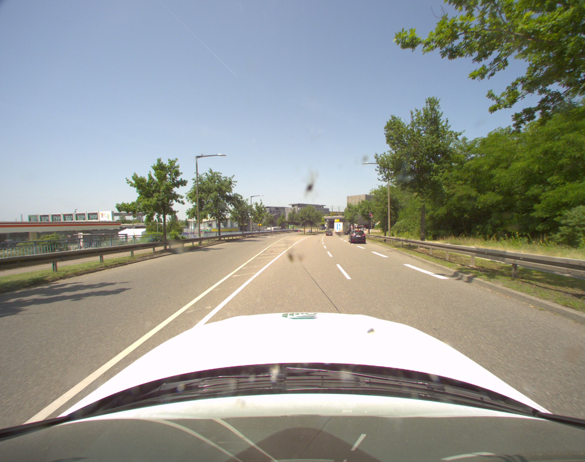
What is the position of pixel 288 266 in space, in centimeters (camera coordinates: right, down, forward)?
(-35, 157, 936)

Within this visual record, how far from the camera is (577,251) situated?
918cm

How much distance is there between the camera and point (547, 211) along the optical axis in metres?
14.3

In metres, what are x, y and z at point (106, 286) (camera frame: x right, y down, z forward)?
(-5.35, 1.58, 6.16)

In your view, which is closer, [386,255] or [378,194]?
[386,255]

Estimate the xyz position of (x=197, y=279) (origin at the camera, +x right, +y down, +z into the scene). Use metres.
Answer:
(-3.16, 1.57, 7.01)

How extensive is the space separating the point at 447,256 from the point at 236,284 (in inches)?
368

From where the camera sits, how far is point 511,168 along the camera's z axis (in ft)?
50.3

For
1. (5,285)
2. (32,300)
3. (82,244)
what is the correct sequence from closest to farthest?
(32,300) → (5,285) → (82,244)

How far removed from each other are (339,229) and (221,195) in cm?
4503

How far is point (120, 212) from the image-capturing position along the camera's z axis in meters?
12.8

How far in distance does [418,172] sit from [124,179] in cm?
1972

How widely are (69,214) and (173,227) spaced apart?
30860 millimetres

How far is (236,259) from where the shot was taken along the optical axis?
11.8 meters

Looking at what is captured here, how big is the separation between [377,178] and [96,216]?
28803 mm

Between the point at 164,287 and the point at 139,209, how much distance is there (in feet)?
33.9

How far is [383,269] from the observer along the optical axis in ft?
27.7

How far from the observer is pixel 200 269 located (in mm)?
8882

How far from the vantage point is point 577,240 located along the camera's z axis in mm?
10639

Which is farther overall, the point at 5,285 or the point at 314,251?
the point at 314,251

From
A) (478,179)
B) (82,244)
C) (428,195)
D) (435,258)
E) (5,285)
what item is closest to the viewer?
(5,285)

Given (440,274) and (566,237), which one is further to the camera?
(566,237)

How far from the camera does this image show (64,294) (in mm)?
5426
